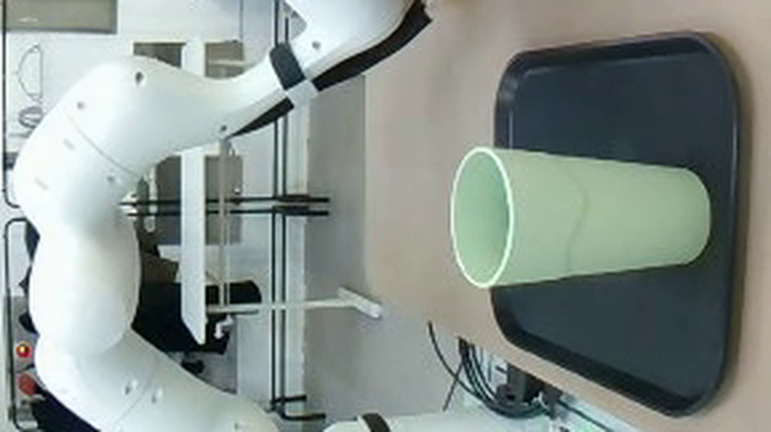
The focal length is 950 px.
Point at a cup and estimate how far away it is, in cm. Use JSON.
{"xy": [537, 214], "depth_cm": 55.0}
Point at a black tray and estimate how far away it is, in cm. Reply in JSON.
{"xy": [654, 100], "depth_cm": 65.2}
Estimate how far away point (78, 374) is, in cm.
90.8
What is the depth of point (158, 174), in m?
4.276
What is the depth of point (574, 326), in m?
0.782
